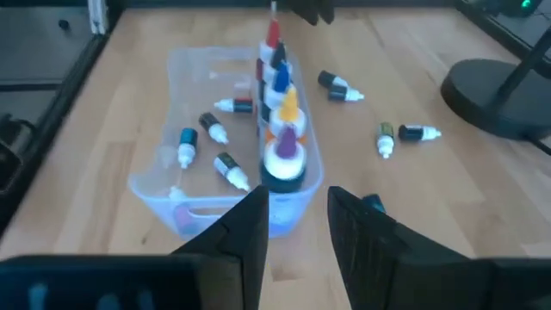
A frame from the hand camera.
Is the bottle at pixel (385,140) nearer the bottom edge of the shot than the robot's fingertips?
no
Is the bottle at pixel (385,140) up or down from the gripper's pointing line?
down
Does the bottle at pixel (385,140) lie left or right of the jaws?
right
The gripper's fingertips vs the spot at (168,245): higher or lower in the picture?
higher
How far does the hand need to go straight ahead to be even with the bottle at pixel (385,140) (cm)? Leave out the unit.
21.1
